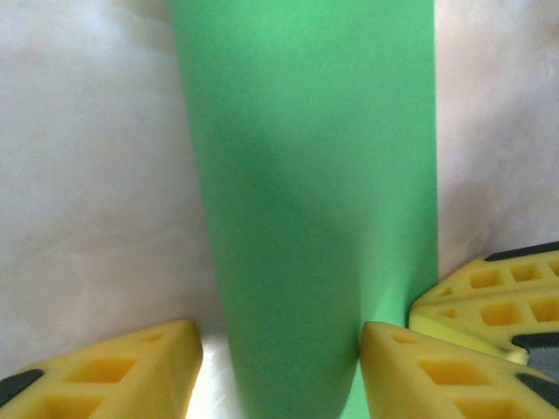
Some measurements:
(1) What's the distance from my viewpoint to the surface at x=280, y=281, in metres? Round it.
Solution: 0.09 m
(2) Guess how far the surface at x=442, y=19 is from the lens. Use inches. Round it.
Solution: 4 in
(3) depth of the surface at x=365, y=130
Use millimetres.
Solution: 100 mm
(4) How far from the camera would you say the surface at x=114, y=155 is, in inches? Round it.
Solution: 3 in
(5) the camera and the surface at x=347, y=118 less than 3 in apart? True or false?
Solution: false
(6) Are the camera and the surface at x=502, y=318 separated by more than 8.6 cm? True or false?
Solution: true
